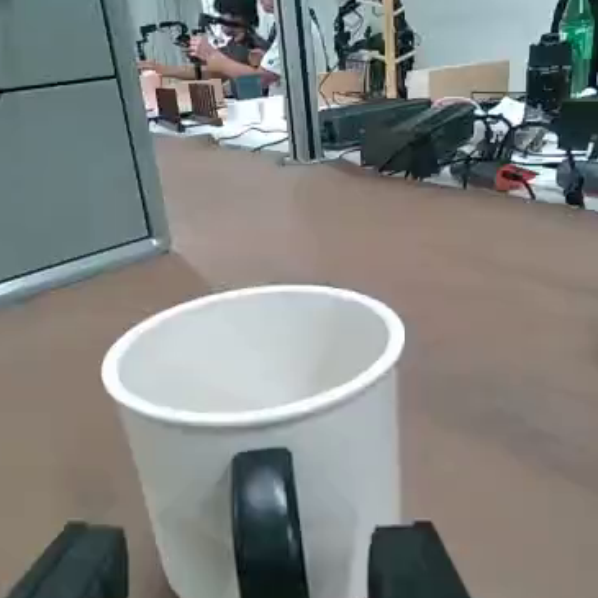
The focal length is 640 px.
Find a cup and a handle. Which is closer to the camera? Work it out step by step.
Cup: pixel (256, 392), depth ≈ 25.6 cm
Handle: pixel (266, 523), depth ≈ 14.9 cm
Comparison: 14.9 < 25.6
Closer to the camera: handle
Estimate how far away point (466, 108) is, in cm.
93.7
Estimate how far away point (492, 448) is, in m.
0.28
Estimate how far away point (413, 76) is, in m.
1.54
